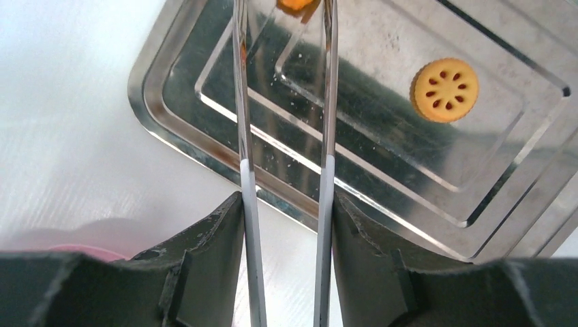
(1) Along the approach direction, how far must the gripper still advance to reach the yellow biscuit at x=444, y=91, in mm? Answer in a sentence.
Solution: In the pointing direction, the distance still to close between the jaws and the yellow biscuit at x=444, y=91 is 91 mm.
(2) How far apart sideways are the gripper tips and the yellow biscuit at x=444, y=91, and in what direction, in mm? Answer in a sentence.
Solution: Lining my fingers up with the yellow biscuit at x=444, y=91 takes a sideways move of 112 mm right.
